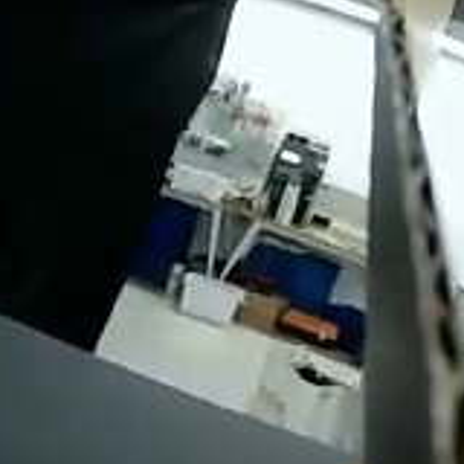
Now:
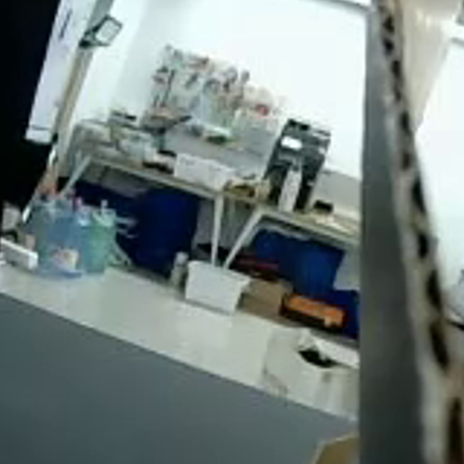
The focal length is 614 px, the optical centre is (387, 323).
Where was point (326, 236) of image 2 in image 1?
[322, 250]
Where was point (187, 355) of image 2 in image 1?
[185, 376]
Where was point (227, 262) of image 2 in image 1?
[223, 274]
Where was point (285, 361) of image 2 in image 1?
[282, 376]
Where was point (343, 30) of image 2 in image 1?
[345, 44]
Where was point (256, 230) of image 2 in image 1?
[253, 243]
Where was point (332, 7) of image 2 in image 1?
[334, 21]
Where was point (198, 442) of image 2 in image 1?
out of view
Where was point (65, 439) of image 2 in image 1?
out of view
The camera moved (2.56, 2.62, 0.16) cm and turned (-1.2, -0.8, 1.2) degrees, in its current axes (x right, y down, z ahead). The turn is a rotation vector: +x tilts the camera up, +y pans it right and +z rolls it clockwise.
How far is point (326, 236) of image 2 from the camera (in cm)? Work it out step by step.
Match in image 1: (322, 250)
Lens distortion: small
Corrected for the turn = (322, 250) rotated by (1.2, 0.8, -1.2) degrees = (329, 238)
Shift in x = 329 - 326 = 3 px, too small to triangulate
Depth ~ 443.3 cm
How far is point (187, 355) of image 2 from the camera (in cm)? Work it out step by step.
Match in image 1: (185, 376)
Lens distortion: too large to triangulate
Depth ~ 301.3 cm
